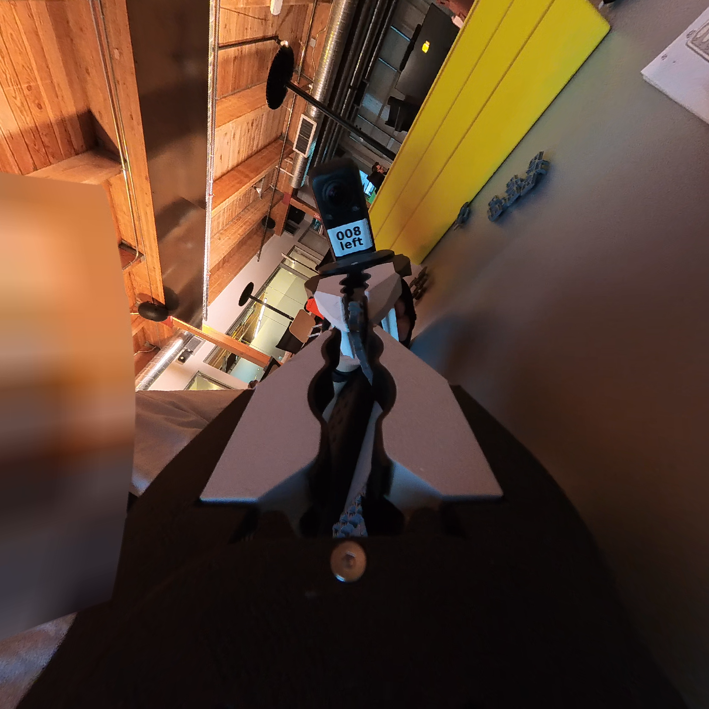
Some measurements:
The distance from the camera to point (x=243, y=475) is 6.8 cm.
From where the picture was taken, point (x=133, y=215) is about 337.9 cm away.
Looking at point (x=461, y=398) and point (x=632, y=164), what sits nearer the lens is point (x=461, y=398).
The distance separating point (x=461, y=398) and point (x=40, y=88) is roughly 382.4 cm.
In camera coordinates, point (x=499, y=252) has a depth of 22.2 cm.
